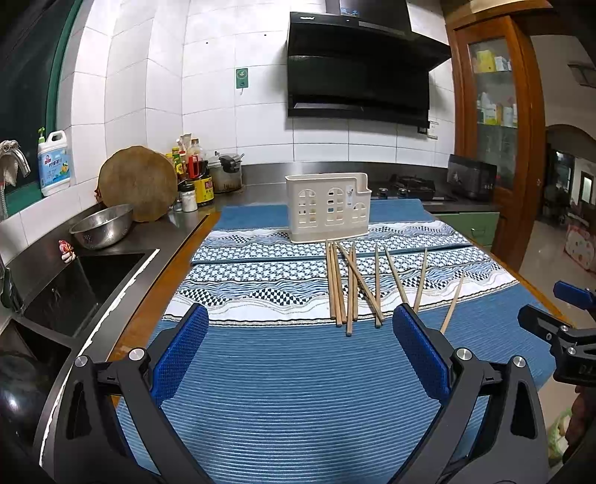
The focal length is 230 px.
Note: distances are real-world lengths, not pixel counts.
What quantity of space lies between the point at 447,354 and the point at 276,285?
32.8cm

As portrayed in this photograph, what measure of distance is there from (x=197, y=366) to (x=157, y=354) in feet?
0.67

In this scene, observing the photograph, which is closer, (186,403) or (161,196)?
(186,403)

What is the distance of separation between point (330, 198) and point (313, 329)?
11.33 inches

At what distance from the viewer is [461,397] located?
1.66 inches

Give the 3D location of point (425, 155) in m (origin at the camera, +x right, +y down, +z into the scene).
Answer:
(0.849, -0.584, 1.321)

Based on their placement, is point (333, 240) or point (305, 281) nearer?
point (305, 281)

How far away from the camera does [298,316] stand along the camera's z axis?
0.31 m

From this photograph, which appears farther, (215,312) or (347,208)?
(347,208)

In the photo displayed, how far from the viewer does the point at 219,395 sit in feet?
0.63

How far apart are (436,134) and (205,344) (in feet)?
5.58

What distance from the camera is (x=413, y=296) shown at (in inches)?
13.06

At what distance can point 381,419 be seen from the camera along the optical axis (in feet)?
0.53

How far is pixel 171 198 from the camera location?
0.74 m

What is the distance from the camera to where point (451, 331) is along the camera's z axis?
0.827ft

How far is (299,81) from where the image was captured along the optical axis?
1015mm

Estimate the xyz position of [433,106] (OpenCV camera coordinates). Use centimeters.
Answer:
(91.0, -91.6, 117.5)
